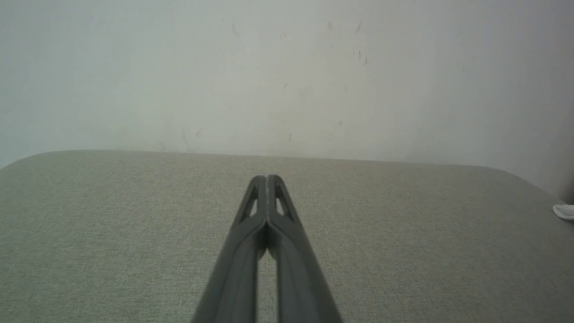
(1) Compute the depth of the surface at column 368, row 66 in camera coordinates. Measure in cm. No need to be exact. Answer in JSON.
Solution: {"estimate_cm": 59}
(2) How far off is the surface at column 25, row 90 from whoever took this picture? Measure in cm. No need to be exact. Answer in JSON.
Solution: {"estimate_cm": 53}
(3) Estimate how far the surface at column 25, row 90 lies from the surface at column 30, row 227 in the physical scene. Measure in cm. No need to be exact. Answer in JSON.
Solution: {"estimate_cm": 46}
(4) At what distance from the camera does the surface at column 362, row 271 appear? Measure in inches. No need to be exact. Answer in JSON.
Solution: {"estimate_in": 11}
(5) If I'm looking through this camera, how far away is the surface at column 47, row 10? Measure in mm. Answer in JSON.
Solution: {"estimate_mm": 456}
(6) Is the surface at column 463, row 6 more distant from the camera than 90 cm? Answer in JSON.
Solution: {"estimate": false}
